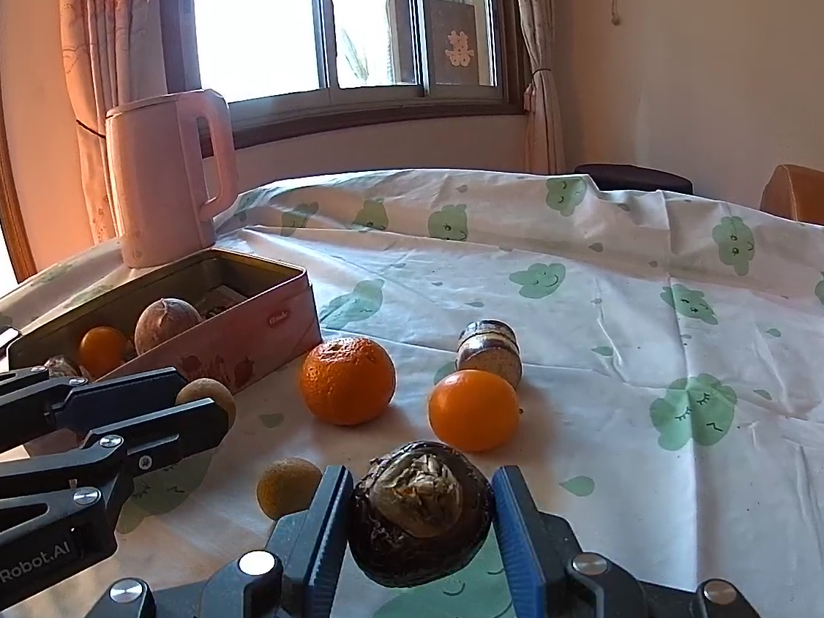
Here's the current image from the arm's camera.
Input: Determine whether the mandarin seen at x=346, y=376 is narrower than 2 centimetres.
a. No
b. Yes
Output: a
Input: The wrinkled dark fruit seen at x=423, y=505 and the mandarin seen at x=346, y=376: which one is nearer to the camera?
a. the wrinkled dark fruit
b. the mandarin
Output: a
